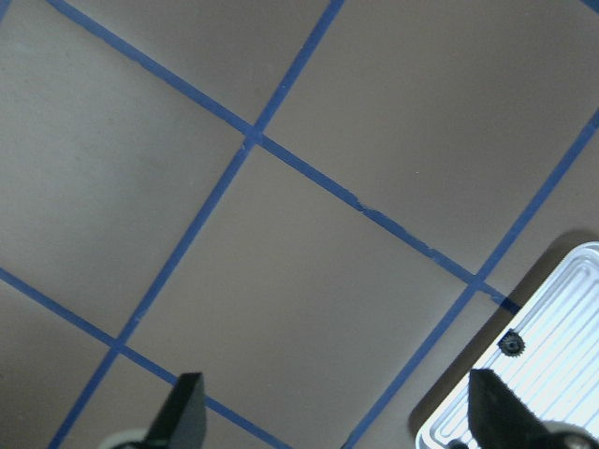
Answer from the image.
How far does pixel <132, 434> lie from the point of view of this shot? 17in.
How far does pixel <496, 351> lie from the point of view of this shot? 16in.
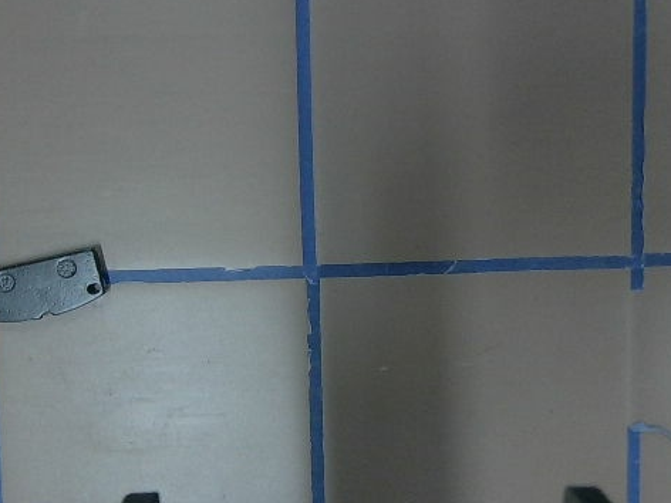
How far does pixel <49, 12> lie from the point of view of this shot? 18in.
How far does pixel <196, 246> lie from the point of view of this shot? 19in.
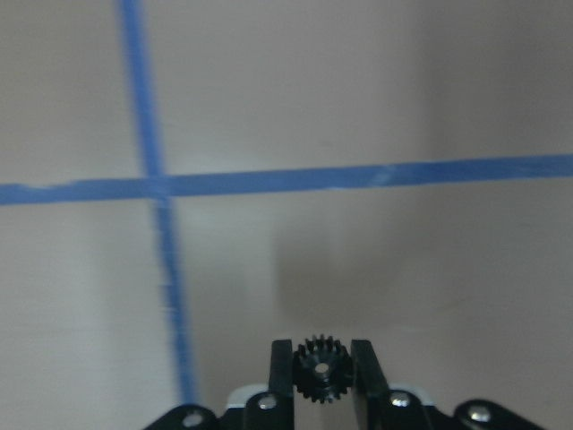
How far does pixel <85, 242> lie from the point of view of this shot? 8in.
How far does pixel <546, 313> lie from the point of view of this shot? 8in.
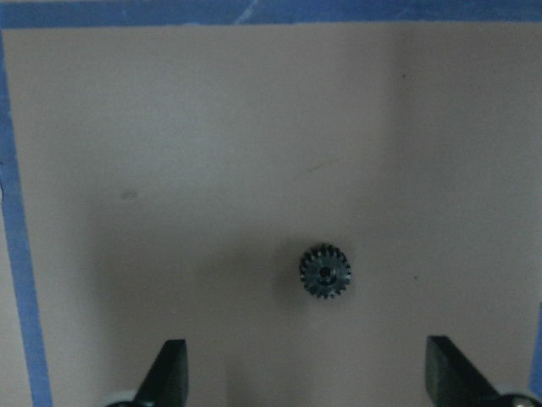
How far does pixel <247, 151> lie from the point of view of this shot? 7in.
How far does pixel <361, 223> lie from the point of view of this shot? 7in.
